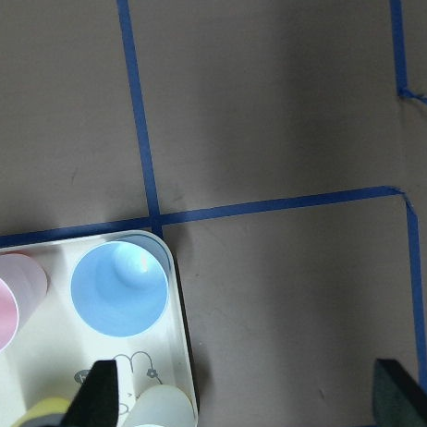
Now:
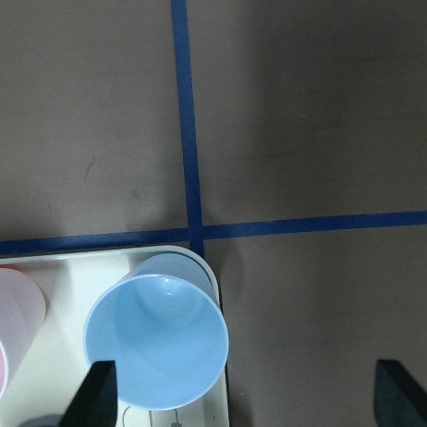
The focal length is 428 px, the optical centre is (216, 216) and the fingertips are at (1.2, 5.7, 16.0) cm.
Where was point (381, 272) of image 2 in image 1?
[297, 242]
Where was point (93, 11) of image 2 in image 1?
[69, 63]
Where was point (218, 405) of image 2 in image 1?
[181, 353]
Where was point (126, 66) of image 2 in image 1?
[95, 100]
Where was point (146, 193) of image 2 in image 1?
[116, 192]
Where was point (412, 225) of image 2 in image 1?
[317, 205]
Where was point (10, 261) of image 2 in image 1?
[20, 247]
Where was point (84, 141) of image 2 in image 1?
[69, 157]
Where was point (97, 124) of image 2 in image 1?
[77, 143]
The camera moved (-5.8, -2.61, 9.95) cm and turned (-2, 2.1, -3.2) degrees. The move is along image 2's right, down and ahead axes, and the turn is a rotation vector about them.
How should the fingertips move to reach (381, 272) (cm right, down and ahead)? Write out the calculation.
Same point in image 1: (297, 242)
Lens distortion: small
With the camera's turn undone = (297, 242) rotated by (2, -2.1, 3.2) degrees = (280, 231)
Shift in x = 280 - 381 = -101 px
Pixels from centre = 280 - 216 = 64 px
Depth = (focal length · move right - pixels from centre · move ahead) / shift = (428 · (-5.8) - 64 · 9.95) / (-101) = (-2482.4 - 636.8) / (-101) = -3119.2 / (-101) = 30.9 cm
Right of the camera = (x - centre x) · depth / focal length = (381 - 216) · 30.9 / 428 = 11.9 cm
Down from the camera = (y - centre y) · depth / focal length = (272 - 216) · 30.9 / 428 = 4.0 cm
Offset = (right, down, depth) - fingertips = (11.9, 4.0, 30.9) - (1.2, 5.7, 16.0) = (10.7, -1.7, 14.9) cm
If I closed now, would that point be between the fingertips? no
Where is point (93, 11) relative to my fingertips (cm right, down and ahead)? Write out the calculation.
Same point in image 1: (69, 63)
Lens distortion: small
With the camera's turn undone = (69, 63) rotated by (2, -2.1, 3.2) degrees = (59, 35)
Shift in x = 59 - 93 = -34 px
Pixels from centre = 59 - 216 = -157 px
Depth = (focal length · move right - pixels from centre · move ahead) / shift = (428 · (-5.8) - (-157) · 9.95) / (-34) = (-2482.4 - (-1562.15)) / (-34) = -920.25 / (-34) = 27.1 cm
Right of the camera = (x - centre x) · depth / focal length = (93 - 216) · 27.1 / 428 = -7.8 cm
Down from the camera = (y - centre y) · depth / focal length = (11 - 216) · 27.1 / 428 = -13.0 cm
Offset = (right, down, depth) - fingertips = (-7.8, -13.0, 27.1) - (1.2, 5.7, 16.0) = (-9.0, -18.7, 11.1) cm
If I closed now, would that point be between the fingertips? no
